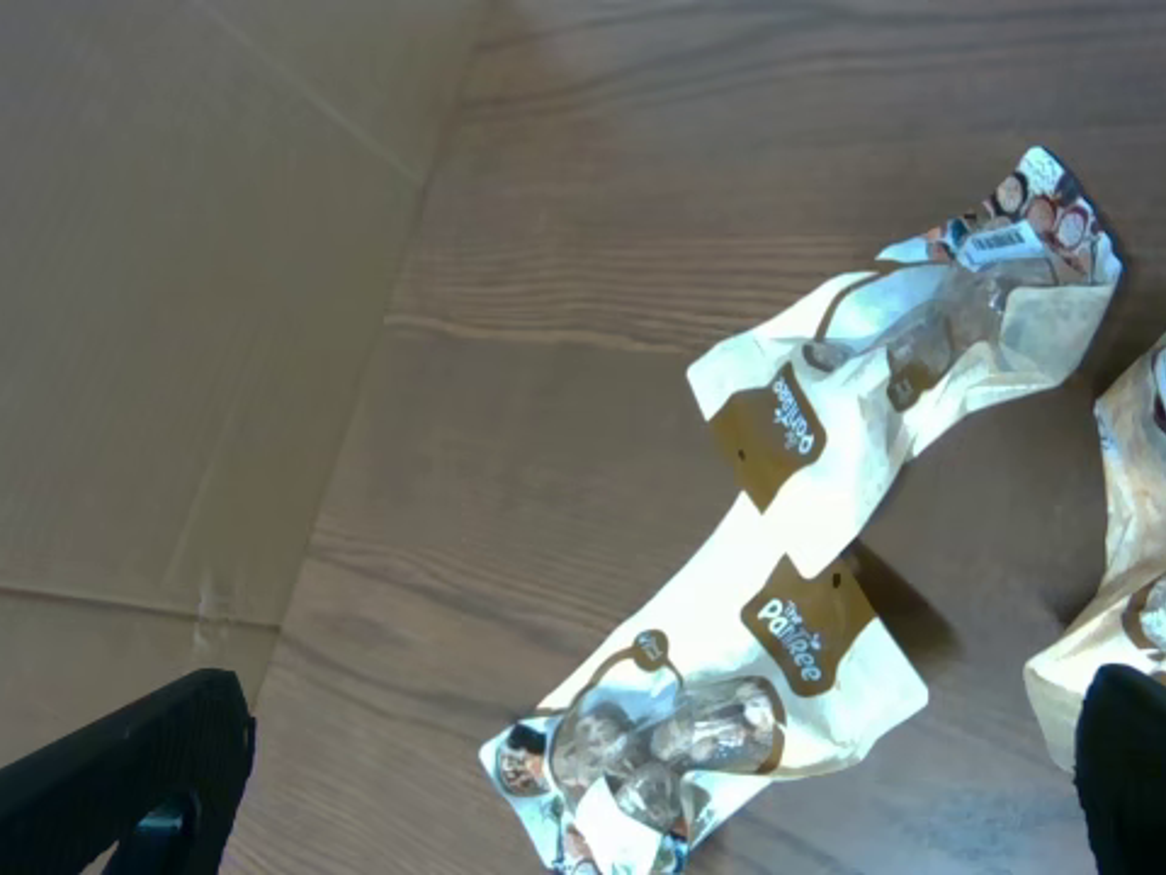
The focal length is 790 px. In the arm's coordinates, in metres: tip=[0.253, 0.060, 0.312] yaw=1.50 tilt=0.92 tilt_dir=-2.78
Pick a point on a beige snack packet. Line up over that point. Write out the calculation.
Beige snack packet: at (948, 331)
Where the gripper would land: (955, 727)
Offset right in the picture ≈ 0.024 m
Offset up in the picture ≈ 0.184 m
Picture right, in the arm's axes = (cos(yaw), sin(yaw)) = (cos(1.50), sin(1.50)) = (0.071, 0.997)
Picture up, in the arm's axes = (-sin(yaw), cos(yaw)) = (-0.997, 0.071)
Move = offset right · picture right + offset up · picture up = 0.024 · (0.071, 0.997) + 0.184 · (-0.997, 0.071) = (-0.182, 0.037) m
Goal = tip + move = (0.253, 0.060) + (-0.182, 0.037) = (0.071, 0.097) m
Length of the move = √((-0.182)² + 0.037²) = 0.186 m
Lined up before moving (within 0.02 m)? 0.186 ≥ 0.02, so no
